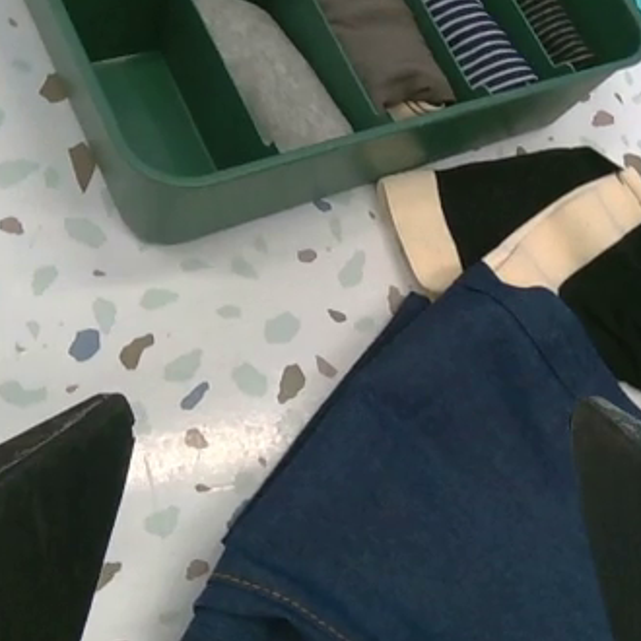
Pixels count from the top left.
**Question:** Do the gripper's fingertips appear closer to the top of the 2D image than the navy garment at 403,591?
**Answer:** Yes.

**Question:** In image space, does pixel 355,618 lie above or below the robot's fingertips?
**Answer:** In the frame, pixel 355,618 is below the robot's fingertips.

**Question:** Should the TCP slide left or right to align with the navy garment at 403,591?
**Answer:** Right, that's it.

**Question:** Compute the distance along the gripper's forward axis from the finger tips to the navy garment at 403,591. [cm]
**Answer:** Estimated 3.7 centimeters.

